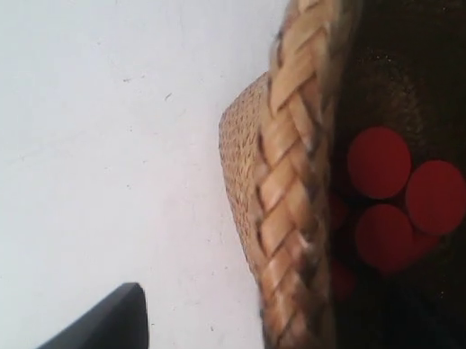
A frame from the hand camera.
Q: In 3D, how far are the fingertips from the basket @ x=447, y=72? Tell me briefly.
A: approx 27.6 centimetres
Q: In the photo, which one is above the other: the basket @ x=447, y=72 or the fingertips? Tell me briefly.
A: In the photo, the basket @ x=447, y=72 is above the fingertips.
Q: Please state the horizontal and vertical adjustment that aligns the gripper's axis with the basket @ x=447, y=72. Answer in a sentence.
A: Go 13.5 centimetres right and 4.2 centimetres up.
